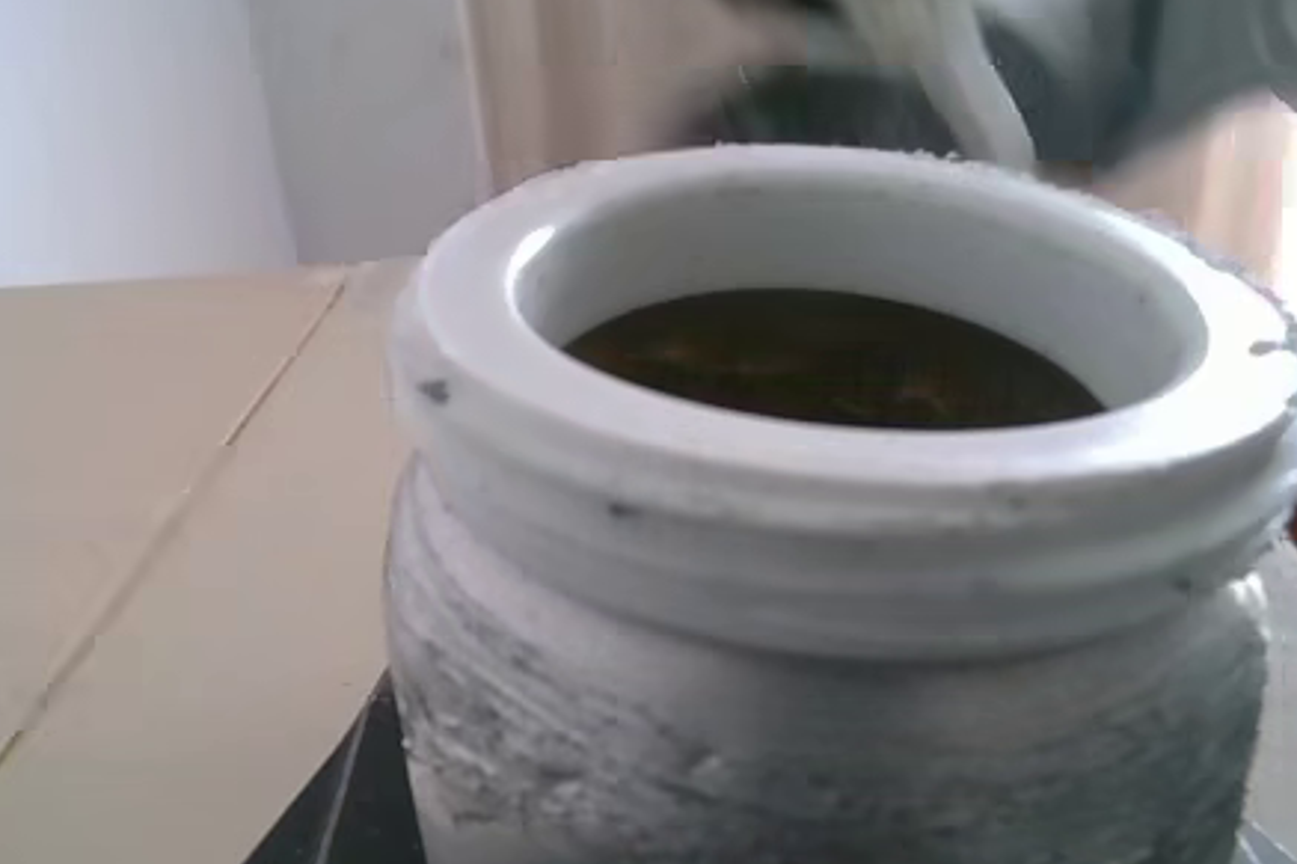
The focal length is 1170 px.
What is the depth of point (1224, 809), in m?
0.059
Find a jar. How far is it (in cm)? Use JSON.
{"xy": [918, 693], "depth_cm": 5.1}
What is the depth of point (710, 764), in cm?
5.3
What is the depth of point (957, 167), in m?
0.066
